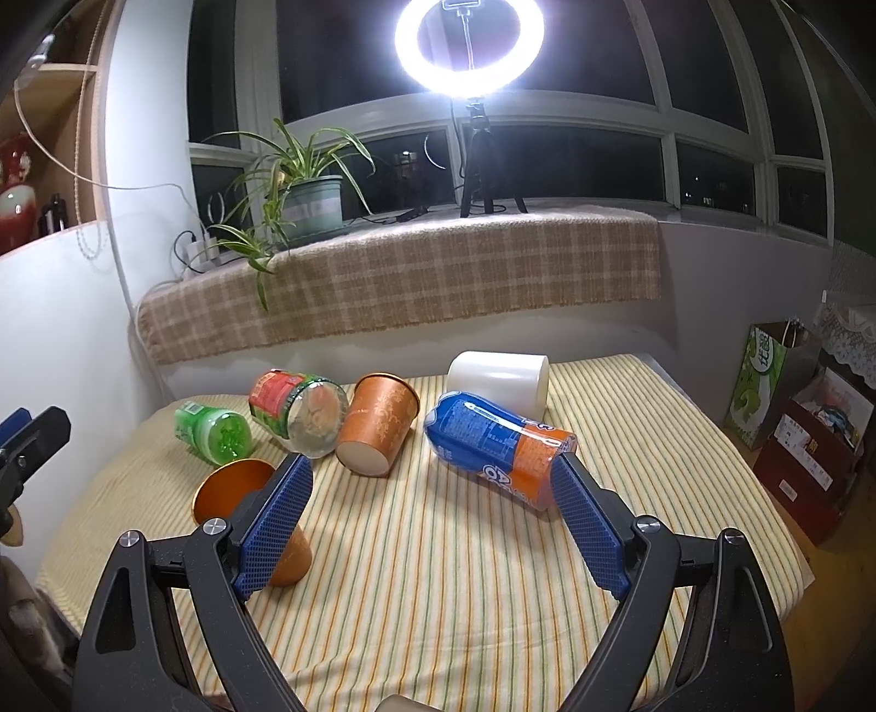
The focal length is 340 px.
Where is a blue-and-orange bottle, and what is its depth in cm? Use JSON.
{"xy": [501, 444], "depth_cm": 23.8}
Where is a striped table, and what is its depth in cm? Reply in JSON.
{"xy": [438, 602], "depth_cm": 18.1}
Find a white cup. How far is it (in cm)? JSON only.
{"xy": [501, 380], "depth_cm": 30.7}
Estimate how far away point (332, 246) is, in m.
0.423
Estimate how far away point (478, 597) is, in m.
0.181
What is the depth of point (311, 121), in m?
0.898
